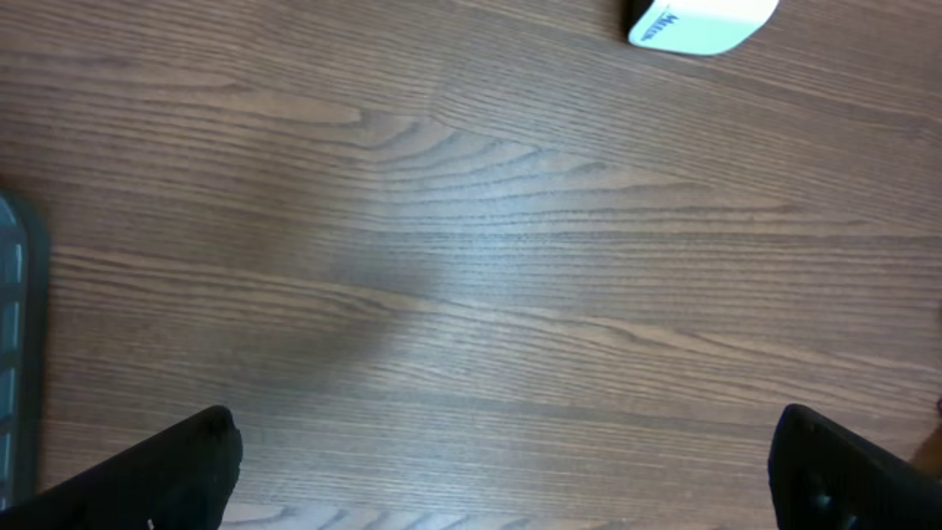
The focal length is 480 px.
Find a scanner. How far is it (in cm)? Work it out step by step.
Position in the image: (699, 22)
Edge pixels: (617, 27), (761, 27)
Span in pixels = 761 - 617 = 144 px
Actual span ≈ 9.9 cm
Distance from the camera = focal length * actual span / span in pixels = 480 * 9.9 / 144 = 33.0 cm
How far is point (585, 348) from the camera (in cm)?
37.4
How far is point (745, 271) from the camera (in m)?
0.399
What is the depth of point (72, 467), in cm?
30.7
